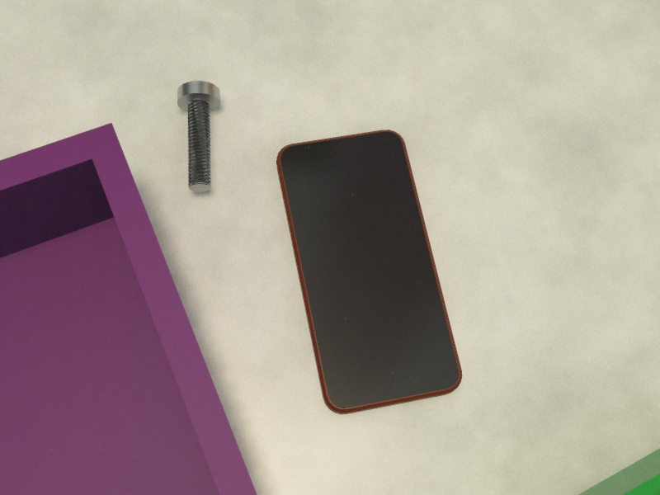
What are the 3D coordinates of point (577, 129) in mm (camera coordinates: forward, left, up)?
(509, -139, 66)

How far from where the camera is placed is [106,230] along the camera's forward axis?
1.531ft

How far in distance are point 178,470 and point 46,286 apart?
0.374ft

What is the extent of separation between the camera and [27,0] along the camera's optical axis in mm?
510

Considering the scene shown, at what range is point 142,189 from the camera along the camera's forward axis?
0.479 metres

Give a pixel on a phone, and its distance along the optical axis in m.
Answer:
[366, 272], 0.464 m

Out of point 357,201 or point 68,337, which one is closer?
point 68,337

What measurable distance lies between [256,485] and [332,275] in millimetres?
110

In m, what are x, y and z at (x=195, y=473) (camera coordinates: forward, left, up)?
(0.431, 0.064, -0.107)

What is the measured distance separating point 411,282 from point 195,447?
0.135m

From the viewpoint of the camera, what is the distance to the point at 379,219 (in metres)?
0.474

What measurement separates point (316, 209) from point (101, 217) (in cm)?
11.0

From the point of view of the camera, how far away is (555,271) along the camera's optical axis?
0.481m

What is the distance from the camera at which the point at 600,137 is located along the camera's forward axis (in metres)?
0.509

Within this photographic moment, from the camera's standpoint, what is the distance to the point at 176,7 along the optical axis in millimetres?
515

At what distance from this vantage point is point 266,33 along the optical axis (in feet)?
1.688

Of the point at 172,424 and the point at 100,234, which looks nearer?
the point at 172,424
